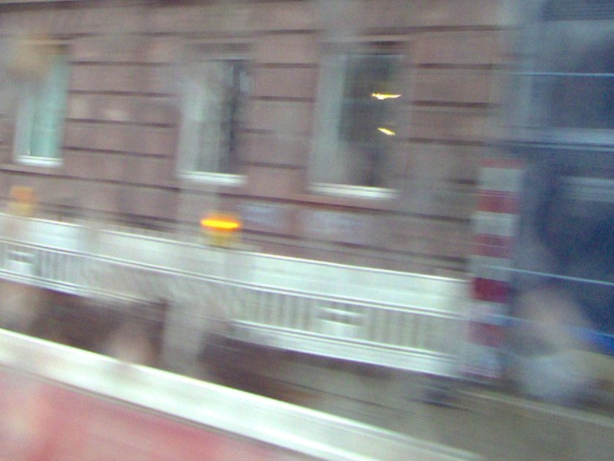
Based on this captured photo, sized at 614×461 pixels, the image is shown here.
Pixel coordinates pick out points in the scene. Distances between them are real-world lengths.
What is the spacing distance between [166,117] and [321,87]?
2378 mm

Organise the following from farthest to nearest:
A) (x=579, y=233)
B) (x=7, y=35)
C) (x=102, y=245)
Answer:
(x=7, y=35) → (x=102, y=245) → (x=579, y=233)

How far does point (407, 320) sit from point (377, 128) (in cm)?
680

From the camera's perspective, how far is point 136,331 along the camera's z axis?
5815 millimetres

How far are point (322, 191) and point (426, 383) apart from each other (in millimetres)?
3368

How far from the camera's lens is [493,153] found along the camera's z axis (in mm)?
8785

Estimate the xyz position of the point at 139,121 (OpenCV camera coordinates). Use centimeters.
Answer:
(-250, -156, 1077)

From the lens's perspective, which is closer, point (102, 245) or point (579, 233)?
point (579, 233)

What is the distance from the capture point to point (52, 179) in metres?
11.3

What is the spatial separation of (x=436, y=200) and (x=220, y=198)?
296cm

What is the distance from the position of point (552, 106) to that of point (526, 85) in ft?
5.56

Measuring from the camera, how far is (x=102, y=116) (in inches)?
432

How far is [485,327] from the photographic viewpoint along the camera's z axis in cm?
720

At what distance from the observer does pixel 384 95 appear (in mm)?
13516

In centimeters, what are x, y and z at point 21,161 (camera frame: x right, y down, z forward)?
(-480, -111, 1193)

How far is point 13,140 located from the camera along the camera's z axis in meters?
11.8

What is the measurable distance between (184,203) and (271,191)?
1383 millimetres

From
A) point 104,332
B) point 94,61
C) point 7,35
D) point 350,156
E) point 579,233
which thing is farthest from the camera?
point 350,156

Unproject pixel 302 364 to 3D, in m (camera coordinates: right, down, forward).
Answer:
(-0.06, 1.30, 7.52)

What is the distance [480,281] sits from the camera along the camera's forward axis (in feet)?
24.3

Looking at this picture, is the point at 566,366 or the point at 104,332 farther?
the point at 566,366

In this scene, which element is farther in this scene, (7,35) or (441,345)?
(7,35)

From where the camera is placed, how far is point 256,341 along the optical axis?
6.62 metres
